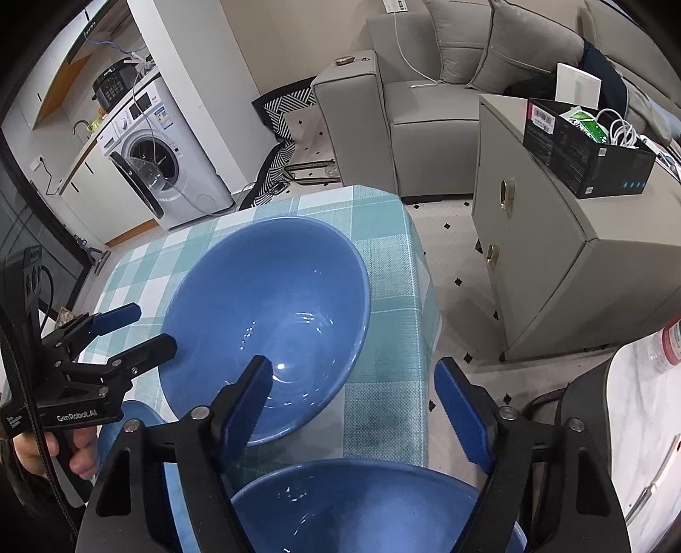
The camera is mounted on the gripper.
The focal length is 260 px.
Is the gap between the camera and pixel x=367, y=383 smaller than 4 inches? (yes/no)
No
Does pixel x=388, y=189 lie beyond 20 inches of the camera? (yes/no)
Yes
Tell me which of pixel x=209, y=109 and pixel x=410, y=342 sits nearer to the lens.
pixel x=410, y=342
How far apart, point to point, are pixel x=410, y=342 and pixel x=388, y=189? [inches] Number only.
30.6
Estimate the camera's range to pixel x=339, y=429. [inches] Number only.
7.3
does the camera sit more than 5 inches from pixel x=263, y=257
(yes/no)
Yes
